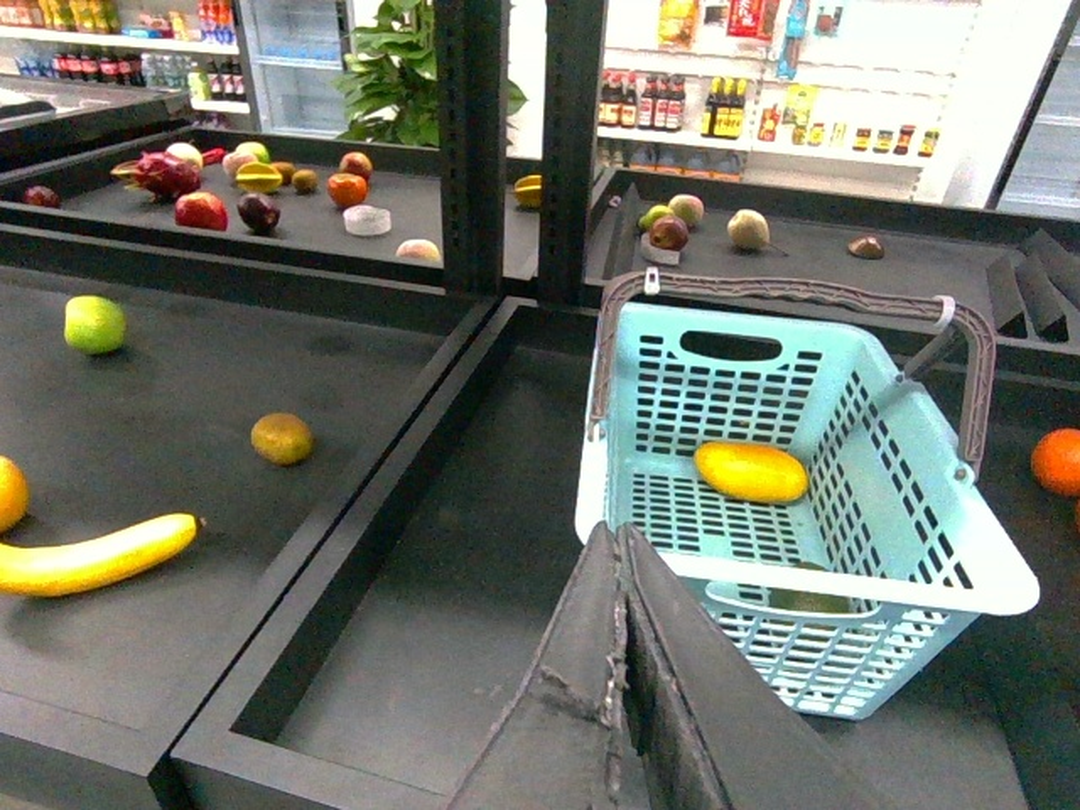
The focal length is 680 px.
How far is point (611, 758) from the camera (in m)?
0.064
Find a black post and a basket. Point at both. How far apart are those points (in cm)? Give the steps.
Black post: pixel (469, 26), depth ≈ 85.1 cm
Basket: pixel (905, 539), depth ≈ 54.4 cm
Difference in the image plane ≈ 71.0 cm
Depth difference = 85.1 − 54.4 = 30.7 cm
Straight-line distance = √(difference in the image plane² + depth difference²) = √(71.0² + 30.7²) = 77.4 cm
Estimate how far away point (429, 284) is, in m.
1.133
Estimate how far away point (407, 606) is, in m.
0.618
